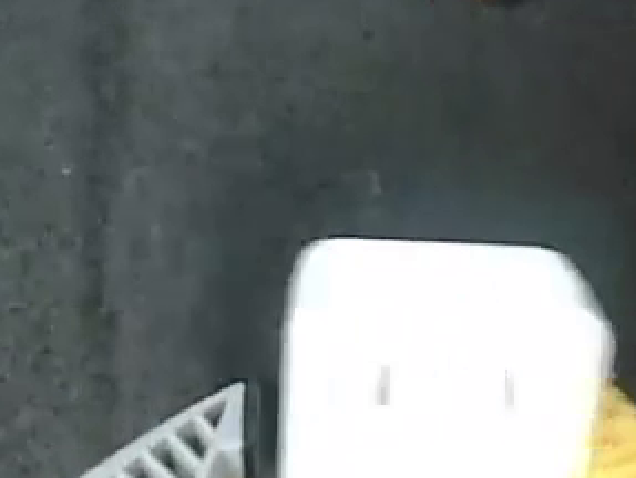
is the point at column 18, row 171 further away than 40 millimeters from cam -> Yep.
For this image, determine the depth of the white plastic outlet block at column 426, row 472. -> Estimated at 92 millimeters.
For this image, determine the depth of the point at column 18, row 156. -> That's 99 millimeters.
